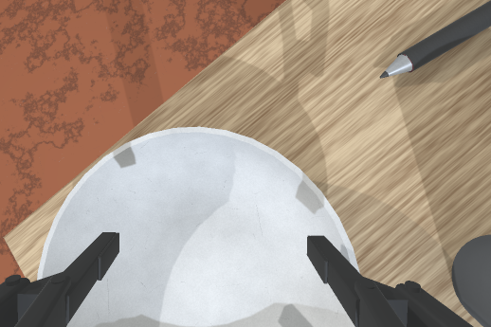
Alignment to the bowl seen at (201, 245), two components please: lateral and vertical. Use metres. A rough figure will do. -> left: 0.01; down: 0.02
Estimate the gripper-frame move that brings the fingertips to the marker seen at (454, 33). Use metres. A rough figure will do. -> right: 0.14; up: 0.11; forward: 0.04
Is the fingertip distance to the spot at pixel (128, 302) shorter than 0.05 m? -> No.
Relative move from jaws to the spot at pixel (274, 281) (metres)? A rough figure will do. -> right: 0.04; down: 0.04; forward: 0.03
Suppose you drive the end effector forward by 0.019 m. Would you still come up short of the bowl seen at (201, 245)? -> Yes.
